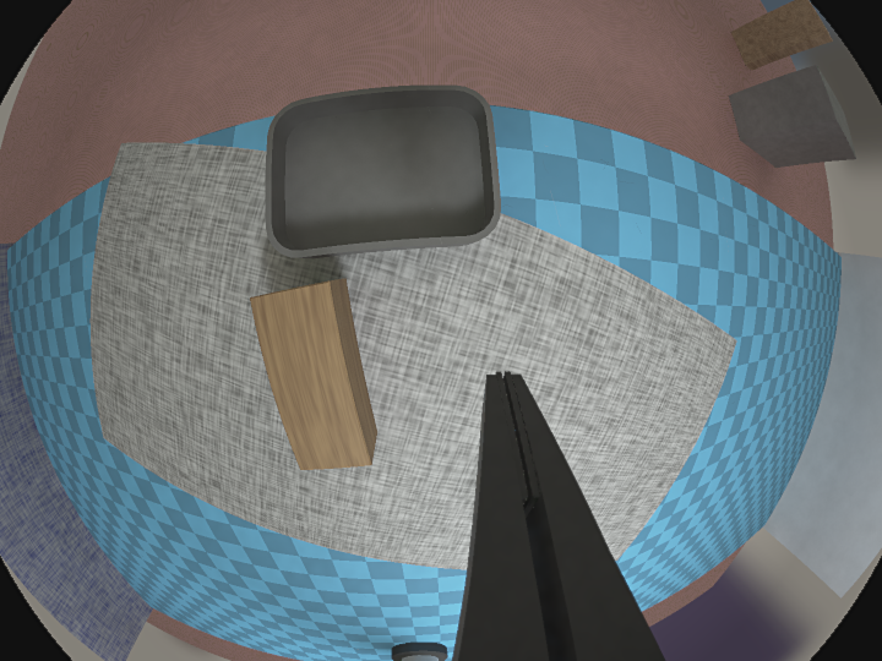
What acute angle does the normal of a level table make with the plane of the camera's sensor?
77°
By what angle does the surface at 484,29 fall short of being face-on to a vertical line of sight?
0°
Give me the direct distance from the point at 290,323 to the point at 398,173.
11 cm
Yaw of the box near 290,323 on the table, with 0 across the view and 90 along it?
82°
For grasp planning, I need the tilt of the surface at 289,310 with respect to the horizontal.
0°
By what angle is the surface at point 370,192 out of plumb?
90°
